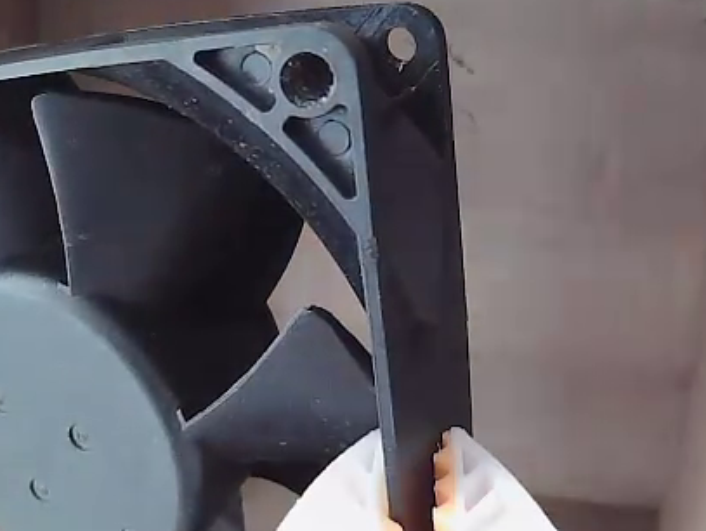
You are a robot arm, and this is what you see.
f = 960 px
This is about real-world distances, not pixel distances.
Measured point to point, the spot at pixel (120, 9) and the spot at pixel (477, 530) are fifteen centimetres apart.
The distance between the camera and the spot at pixel (476, 82) comes out to nineteen centimetres.
The estimated distance from the spot at pixel (654, 118) to the spot at pixel (476, 82) is four centimetres.
The range offset of the spot at pixel (120, 9) beyond the spot at pixel (654, 118) is three centimetres.
The image puts the spot at pixel (477, 530) at a depth of thirteen centimetres.
The spot at pixel (522, 89) sits nineteen centimetres from the camera.
The spot at pixel (630, 113) has a depth from the camera of nineteen centimetres.
